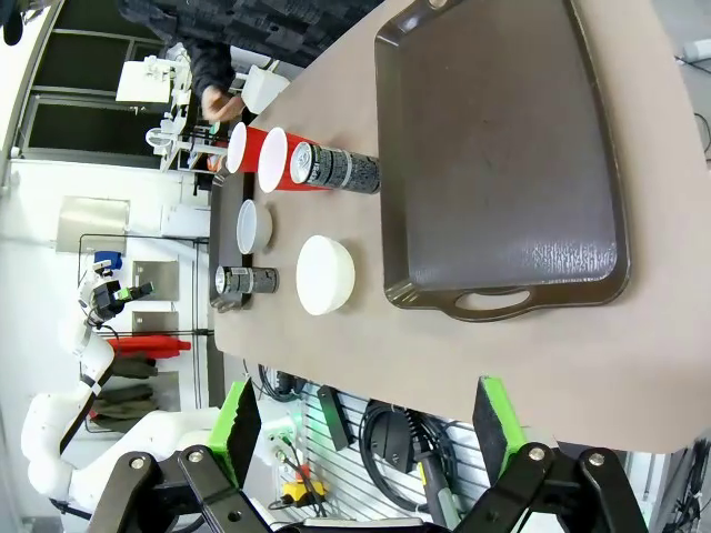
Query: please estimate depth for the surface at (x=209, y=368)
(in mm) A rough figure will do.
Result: 4071 millimetres
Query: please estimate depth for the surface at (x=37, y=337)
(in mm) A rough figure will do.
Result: 2990 millimetres
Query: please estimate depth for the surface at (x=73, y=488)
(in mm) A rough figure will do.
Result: 699 millimetres
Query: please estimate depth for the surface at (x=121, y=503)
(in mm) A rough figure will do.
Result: 74 millimetres
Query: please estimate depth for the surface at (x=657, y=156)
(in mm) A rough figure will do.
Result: 246 millimetres
